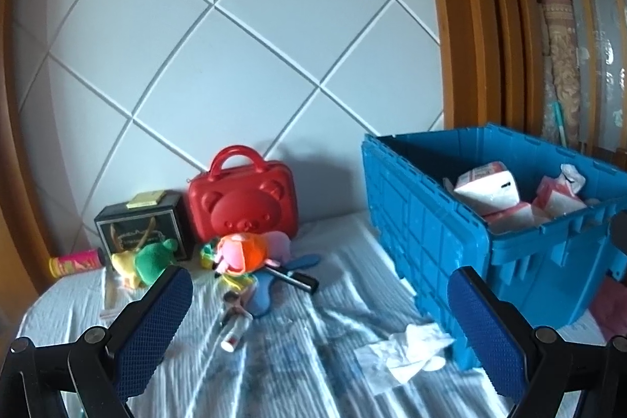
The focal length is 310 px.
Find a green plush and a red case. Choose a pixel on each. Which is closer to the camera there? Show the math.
Green plush: pixel (156, 256), depth: about 70.8 cm
Red case: pixel (252, 197), depth: about 80.5 cm
Comparison: 70.8 < 80.5
Answer: green plush
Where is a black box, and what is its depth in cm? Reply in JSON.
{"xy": [123, 224], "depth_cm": 75.6}
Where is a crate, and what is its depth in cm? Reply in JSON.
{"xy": [551, 268], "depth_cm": 33.3}
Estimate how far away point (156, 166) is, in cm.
87.1
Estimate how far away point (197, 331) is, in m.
0.568
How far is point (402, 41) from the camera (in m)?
0.967
